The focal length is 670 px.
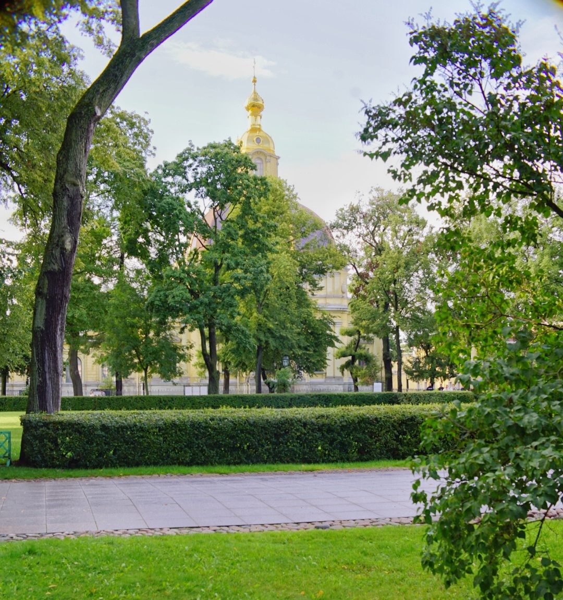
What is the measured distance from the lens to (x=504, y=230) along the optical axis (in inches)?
170

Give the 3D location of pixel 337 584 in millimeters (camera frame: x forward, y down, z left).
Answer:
(5289, 2259, -441)

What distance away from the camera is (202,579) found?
17.7 feet

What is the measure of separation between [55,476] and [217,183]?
801 inches

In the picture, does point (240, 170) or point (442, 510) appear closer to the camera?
point (442, 510)

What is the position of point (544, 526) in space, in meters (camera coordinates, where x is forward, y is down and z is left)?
(7.33, 2.50, -2.90)

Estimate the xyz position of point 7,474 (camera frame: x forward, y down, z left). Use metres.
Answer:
(11.95, 3.13, 4.92)

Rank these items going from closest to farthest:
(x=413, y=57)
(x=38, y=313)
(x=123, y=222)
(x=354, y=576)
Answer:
(x=413, y=57) < (x=354, y=576) < (x=38, y=313) < (x=123, y=222)

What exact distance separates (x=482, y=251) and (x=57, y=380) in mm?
11002

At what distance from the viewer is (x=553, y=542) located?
259 inches

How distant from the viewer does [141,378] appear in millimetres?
39375

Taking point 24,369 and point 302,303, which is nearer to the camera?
point 302,303

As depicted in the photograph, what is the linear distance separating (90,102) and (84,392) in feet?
174

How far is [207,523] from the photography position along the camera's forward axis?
25.8 feet

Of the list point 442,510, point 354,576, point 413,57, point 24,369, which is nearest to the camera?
point 442,510

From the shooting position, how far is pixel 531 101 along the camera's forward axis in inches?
154

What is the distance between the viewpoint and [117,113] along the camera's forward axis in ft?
63.4

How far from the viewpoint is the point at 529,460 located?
2.86 meters

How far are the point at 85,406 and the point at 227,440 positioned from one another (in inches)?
724

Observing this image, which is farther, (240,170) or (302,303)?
(302,303)

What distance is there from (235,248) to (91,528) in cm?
2300

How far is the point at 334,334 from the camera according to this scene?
144 feet

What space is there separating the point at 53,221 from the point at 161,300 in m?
15.9
